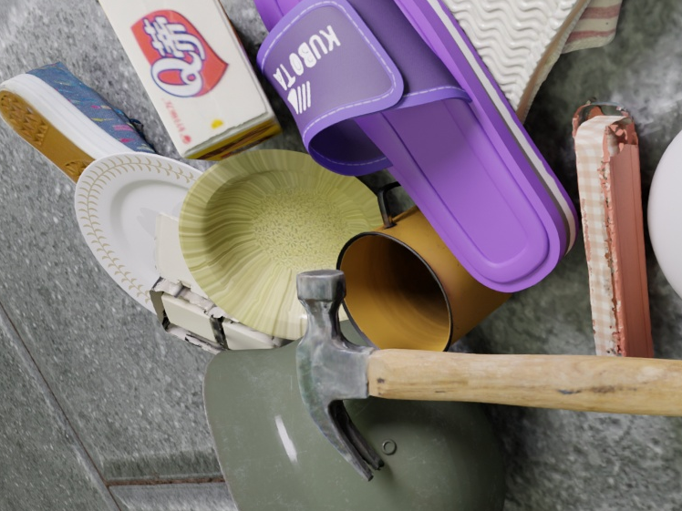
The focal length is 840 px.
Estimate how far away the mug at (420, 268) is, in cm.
58.9
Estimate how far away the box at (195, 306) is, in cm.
78.8
